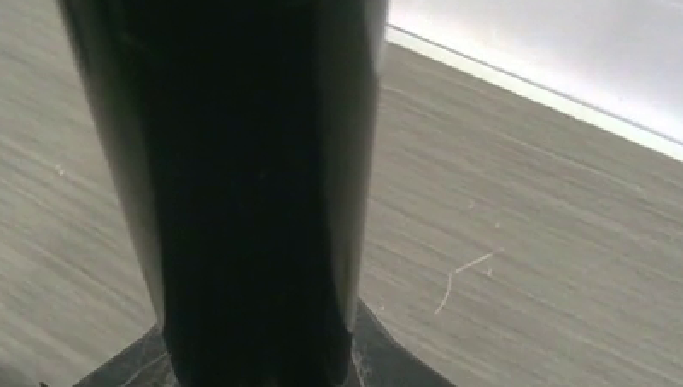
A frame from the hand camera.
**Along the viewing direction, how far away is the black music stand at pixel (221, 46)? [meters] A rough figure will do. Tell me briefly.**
Somewhere near 0.05 metres.

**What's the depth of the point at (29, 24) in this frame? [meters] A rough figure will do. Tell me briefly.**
Its depth is about 0.57 metres.

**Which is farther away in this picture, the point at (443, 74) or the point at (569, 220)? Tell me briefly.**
The point at (443, 74) is farther.

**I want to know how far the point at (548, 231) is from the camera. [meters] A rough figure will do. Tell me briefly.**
The camera is 0.47 metres from the point at (548, 231).

